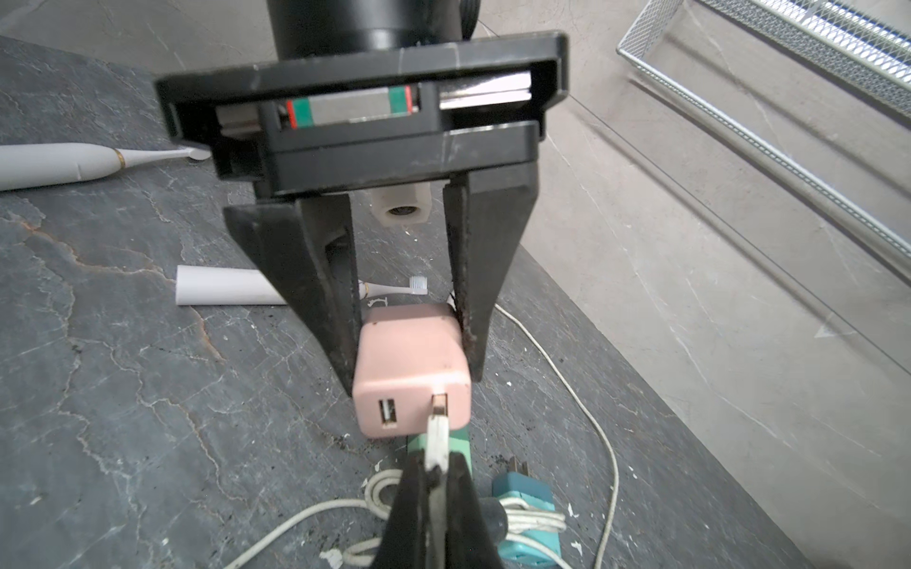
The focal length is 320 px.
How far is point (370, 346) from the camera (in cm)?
11.7
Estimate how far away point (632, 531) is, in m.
0.297
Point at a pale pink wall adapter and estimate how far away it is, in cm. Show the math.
Position in the image: (413, 364)
Edges: (354, 375), (467, 364)
Size in the image = sqrt((467 - 354)^2 + (375 - 364)^2) = 114 px
Real size ≈ 3.8 cm
Distance = focal length * real size / size in the image = 320 * 3.8 / 114 = 10.7 cm
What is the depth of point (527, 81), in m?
0.077
